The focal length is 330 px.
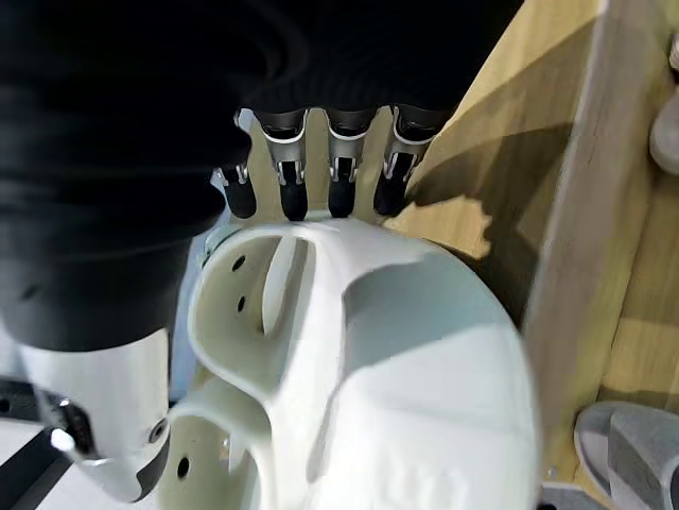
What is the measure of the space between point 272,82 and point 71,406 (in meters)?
0.073

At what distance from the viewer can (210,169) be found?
6.0 centimetres

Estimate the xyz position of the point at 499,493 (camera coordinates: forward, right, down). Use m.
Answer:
(0.076, 0.040, 0.050)

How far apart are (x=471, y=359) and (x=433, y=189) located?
0.103 meters

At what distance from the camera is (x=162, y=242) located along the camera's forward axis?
2.32 inches

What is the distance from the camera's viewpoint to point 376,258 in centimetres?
10.7

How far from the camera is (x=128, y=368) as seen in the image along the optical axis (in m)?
0.067

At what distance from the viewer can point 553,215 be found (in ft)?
0.396

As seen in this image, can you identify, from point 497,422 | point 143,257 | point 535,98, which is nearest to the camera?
point 143,257

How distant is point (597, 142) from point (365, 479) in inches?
5.57

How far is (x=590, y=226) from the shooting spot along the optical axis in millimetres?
130

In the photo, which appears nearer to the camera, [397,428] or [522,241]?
[397,428]

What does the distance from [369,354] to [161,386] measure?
53mm

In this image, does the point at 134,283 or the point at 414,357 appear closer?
the point at 134,283

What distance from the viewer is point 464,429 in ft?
0.268

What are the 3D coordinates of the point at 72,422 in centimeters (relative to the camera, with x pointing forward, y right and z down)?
(6.7, -5.0, 3.0)

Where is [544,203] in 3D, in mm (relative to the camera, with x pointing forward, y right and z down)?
(123, 81, -25)

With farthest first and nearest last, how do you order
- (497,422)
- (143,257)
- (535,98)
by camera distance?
1. (535,98)
2. (497,422)
3. (143,257)

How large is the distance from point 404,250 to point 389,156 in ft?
0.126

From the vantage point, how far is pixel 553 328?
13.9 cm

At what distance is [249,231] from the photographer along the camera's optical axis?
133 millimetres

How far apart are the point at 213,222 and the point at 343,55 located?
0.129 ft

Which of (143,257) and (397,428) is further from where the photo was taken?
(397,428)
